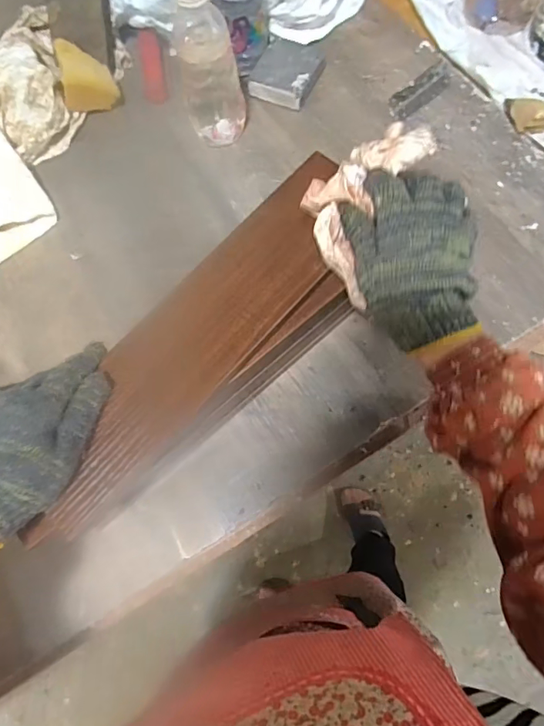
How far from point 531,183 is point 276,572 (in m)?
1.024

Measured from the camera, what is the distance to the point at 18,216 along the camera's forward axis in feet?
1.692

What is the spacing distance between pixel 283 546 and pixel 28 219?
3.182 feet

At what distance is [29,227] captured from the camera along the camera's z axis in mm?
518

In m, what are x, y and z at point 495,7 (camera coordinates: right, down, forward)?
(0.275, -0.437, 0.571)

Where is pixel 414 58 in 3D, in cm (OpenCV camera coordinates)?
(17.8, -37.9, 57.8)

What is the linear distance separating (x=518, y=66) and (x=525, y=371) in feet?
1.574

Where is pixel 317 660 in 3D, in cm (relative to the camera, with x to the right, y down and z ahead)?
(2.7, 18.0, 28.1)

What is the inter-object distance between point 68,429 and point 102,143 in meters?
0.386

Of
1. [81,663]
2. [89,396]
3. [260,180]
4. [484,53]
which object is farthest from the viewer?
[81,663]

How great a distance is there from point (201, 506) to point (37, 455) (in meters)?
0.165

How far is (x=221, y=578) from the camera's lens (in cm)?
119.6

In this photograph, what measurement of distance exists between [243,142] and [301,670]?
516 millimetres

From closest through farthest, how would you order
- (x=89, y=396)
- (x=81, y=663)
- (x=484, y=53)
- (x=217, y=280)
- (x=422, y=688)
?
(x=422, y=688) → (x=89, y=396) → (x=217, y=280) → (x=484, y=53) → (x=81, y=663)

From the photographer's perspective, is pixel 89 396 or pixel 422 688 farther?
pixel 89 396

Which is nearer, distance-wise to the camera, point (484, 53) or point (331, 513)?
point (484, 53)

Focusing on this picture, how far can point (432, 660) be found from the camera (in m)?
0.258

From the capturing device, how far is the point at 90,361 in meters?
0.348

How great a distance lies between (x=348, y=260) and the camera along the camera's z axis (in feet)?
1.215

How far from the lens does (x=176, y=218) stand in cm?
50.7

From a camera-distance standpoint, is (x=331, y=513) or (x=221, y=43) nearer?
(x=221, y=43)

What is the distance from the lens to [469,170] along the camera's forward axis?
521 millimetres

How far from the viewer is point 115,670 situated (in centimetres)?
116.7
